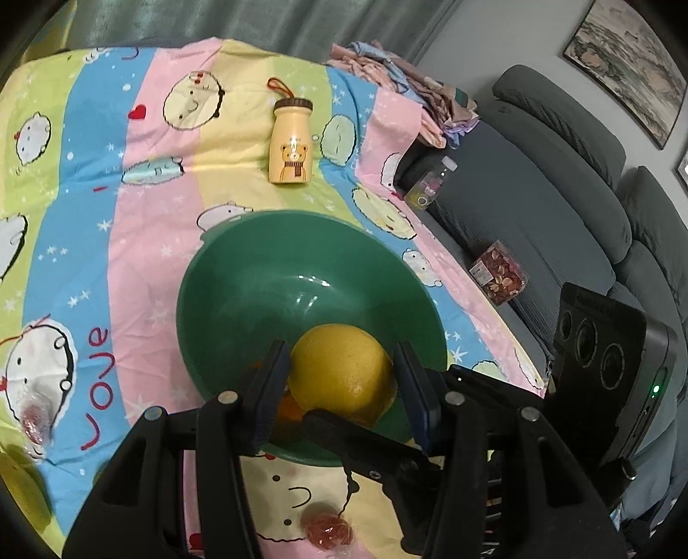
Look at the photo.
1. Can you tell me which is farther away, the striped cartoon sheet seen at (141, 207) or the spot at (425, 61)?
That's the spot at (425, 61).
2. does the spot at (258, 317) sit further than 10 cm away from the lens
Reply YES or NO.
YES
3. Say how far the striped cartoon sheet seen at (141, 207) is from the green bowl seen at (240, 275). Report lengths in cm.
It's about 18.0 cm.
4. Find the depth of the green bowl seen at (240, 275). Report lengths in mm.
219 mm from the camera.
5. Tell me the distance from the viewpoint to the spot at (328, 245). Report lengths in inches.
That's 10.3 in.
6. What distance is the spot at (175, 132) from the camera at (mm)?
About 272 mm from the camera.
